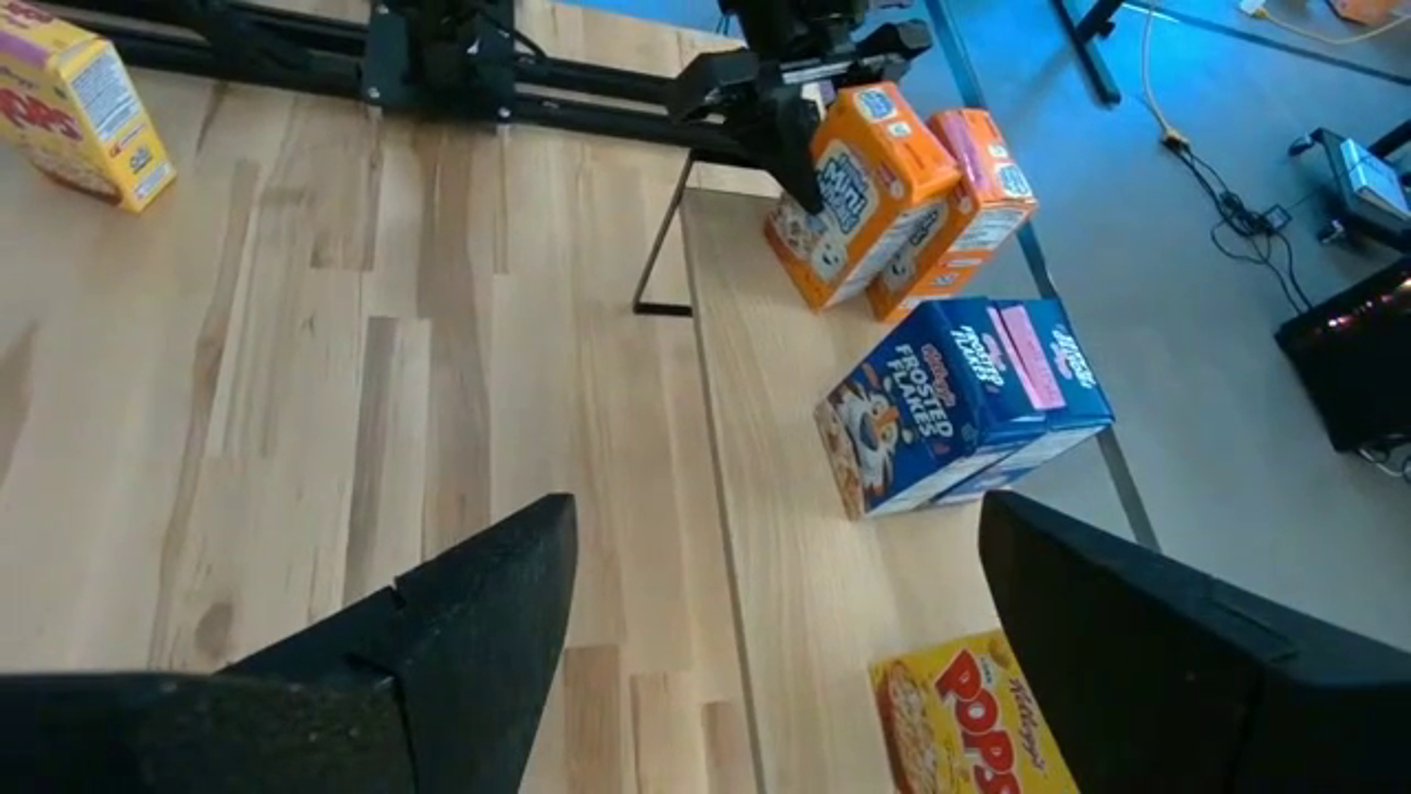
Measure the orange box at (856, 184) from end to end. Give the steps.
Real size ≈ 12.3 cm
Endpoints: (786, 263), (917, 117)
Apparent size = √((917 − 786)² + (263 − 117)²) = 196 px
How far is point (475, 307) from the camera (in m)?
0.561
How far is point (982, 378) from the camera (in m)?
0.318
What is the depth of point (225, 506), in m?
0.442
